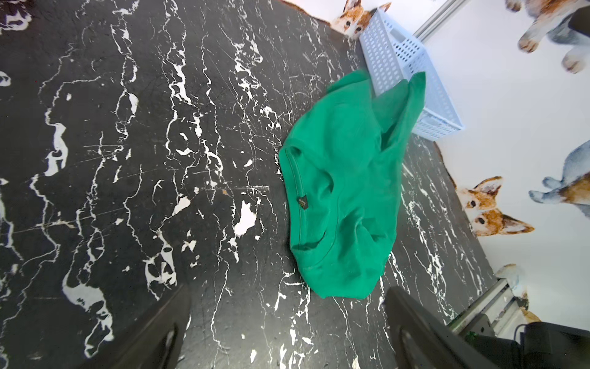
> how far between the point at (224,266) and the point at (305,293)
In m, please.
About 0.108 metres.
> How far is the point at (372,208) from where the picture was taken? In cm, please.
36.6 centimetres, roughly.
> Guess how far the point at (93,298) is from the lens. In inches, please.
Roughly 6.7 inches.
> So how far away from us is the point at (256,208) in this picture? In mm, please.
Maybe 270 millimetres.
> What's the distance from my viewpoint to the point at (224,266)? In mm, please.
Looks like 226 millimetres.
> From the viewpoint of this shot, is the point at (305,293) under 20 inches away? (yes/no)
Yes
